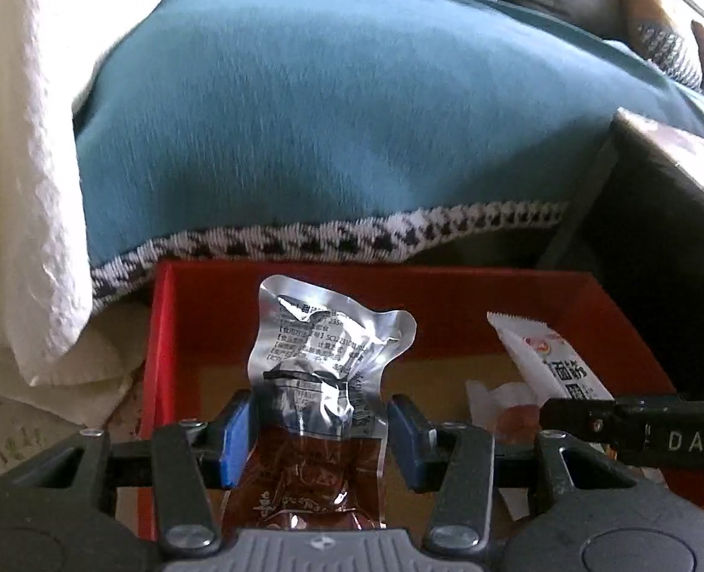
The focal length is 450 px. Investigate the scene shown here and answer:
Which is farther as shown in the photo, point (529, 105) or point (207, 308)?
point (529, 105)

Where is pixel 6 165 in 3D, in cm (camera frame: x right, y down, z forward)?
(-11.8, -4.3, 11.8)

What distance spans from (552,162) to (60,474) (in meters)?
0.325

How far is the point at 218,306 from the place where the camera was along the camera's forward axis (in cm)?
23.4

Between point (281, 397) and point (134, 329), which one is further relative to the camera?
point (134, 329)

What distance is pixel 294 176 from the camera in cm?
20.2

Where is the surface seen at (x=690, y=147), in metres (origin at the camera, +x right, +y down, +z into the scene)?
(0.318, -0.130, 0.318)

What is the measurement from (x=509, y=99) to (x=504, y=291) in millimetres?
122

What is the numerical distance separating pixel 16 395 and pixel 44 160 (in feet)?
0.496

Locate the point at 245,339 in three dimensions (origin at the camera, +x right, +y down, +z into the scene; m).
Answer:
(-0.060, 0.030, 0.250)

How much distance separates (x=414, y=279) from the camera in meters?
0.254

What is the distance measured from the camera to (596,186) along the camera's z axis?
33.2 centimetres

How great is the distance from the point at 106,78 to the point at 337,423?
20.1cm

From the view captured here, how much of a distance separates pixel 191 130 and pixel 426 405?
19.9cm

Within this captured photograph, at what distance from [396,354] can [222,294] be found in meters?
0.112

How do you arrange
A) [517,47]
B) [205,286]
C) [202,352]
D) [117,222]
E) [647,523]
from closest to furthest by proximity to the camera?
[647,523] → [117,222] → [205,286] → [202,352] → [517,47]

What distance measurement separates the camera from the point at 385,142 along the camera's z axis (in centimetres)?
21.9

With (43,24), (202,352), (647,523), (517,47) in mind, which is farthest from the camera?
(517,47)

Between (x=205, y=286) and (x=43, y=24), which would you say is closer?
(x=43, y=24)

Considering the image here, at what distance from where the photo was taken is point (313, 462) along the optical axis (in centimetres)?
12.8

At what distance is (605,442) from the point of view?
138 millimetres

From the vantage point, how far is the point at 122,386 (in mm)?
217

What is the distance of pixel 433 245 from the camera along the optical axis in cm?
25.9
